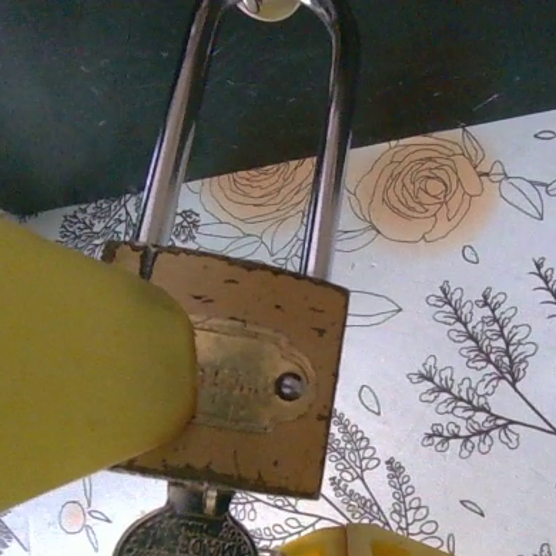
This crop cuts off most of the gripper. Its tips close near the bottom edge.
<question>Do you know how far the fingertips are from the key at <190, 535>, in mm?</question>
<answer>39mm</answer>
